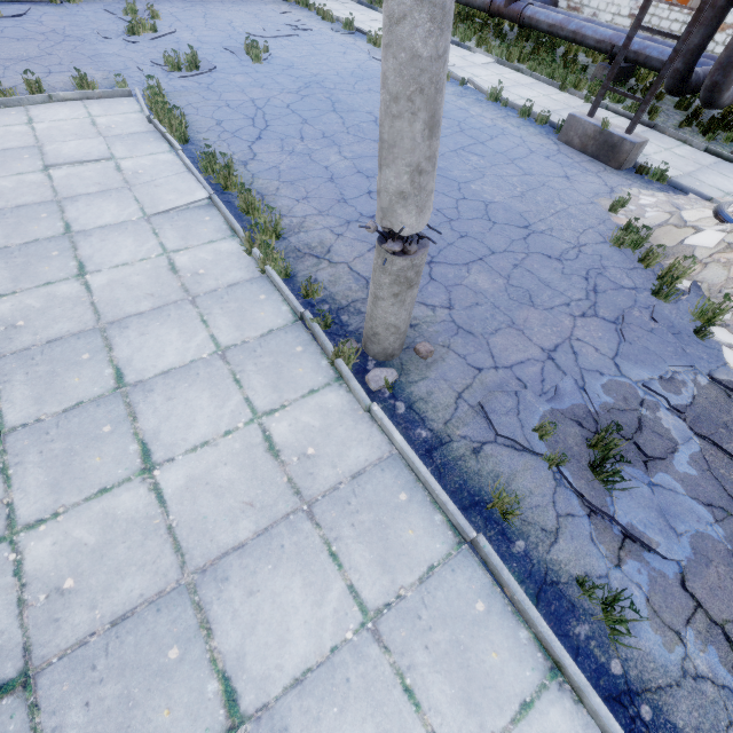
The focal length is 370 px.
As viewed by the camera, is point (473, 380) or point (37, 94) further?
point (37, 94)

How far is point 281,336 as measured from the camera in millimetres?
4336

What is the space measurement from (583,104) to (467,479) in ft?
42.7

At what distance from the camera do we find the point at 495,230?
6.23m

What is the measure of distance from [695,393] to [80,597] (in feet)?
21.1

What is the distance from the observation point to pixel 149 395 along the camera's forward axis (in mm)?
3691

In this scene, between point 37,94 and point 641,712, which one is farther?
point 37,94

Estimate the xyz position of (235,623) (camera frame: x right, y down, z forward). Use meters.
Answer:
(-0.95, 1.86, 2.64)

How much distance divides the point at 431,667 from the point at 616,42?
1734 centimetres

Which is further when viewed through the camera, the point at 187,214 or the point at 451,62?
the point at 451,62

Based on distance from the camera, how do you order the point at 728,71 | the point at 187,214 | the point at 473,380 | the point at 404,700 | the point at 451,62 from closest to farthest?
the point at 404,700 → the point at 473,380 → the point at 187,214 → the point at 728,71 → the point at 451,62

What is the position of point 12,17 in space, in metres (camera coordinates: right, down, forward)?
(-10.28, -10.12, 10.63)

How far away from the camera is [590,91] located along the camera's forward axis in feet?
36.0

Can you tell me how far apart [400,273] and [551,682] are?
3.32 meters

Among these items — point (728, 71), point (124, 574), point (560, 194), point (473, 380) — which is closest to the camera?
point (124, 574)

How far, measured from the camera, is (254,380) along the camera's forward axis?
3922 millimetres

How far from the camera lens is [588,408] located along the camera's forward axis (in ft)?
13.4

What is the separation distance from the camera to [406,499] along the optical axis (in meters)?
3.30

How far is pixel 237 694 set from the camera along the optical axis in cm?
242

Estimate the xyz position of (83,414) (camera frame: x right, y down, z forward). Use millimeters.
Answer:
(-2710, 454, 3504)

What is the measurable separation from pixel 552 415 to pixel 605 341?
1620 millimetres

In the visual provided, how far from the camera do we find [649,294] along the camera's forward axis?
555 cm

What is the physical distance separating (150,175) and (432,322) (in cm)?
545
